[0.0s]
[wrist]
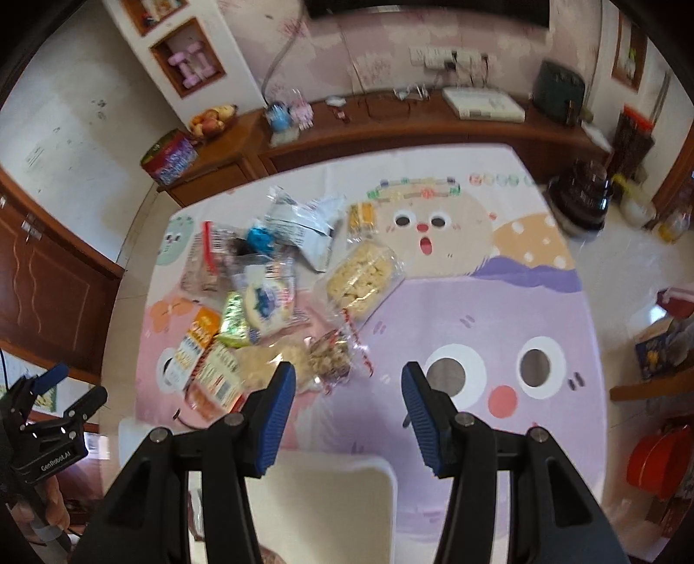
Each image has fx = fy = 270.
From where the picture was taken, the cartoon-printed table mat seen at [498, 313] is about 0.251 m away.
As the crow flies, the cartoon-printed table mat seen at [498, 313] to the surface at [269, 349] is 0.243 m.
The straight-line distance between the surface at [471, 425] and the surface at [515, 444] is 0.018 m.
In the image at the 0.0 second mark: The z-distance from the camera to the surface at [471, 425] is 0.071 m.
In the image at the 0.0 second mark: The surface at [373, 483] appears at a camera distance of 0.213 m.
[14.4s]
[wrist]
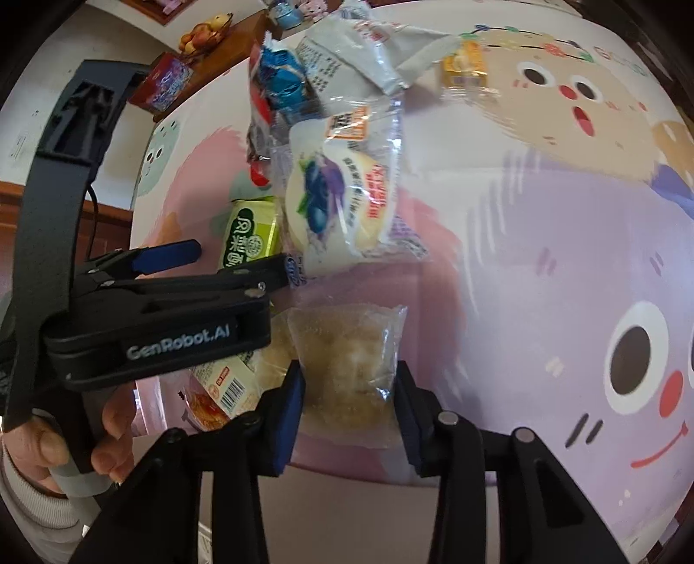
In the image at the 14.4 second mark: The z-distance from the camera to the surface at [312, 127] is 0.098 m.
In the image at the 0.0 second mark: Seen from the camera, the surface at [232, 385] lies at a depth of 0.271 m.
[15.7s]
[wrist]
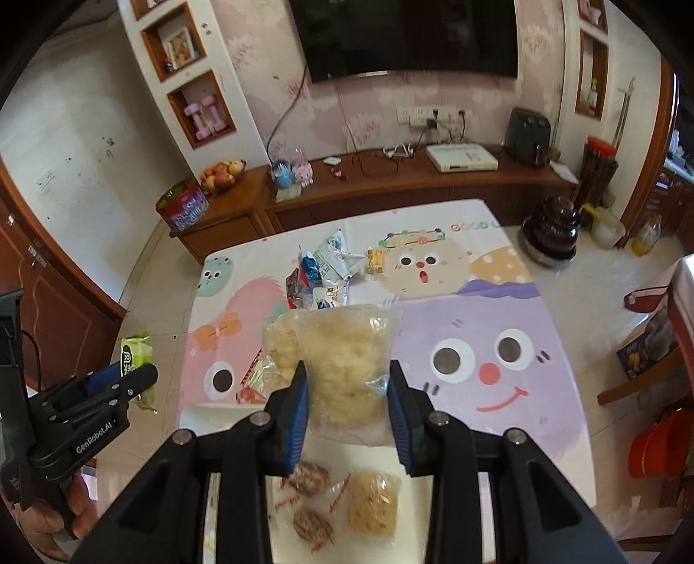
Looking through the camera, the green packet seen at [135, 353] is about 0.167 m away.
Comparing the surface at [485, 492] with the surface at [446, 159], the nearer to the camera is the surface at [485, 492].
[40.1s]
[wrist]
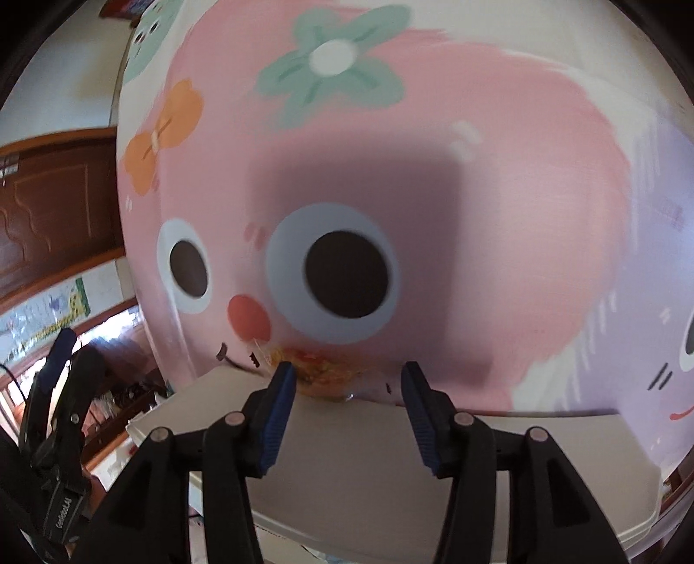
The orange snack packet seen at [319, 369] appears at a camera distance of 0.124 m.
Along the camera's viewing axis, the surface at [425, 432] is 0.082 m out.
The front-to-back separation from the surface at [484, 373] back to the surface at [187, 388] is 0.030 m.
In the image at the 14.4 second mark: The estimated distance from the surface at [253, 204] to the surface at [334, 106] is 0.074 m.
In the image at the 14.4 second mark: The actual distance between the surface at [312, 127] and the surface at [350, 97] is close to 0.032 m.
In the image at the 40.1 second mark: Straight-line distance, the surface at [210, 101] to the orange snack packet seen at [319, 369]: 0.148 m.
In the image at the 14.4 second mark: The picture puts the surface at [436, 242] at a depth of 0.127 m.
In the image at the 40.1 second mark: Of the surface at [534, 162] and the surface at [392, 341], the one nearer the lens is the surface at [534, 162].
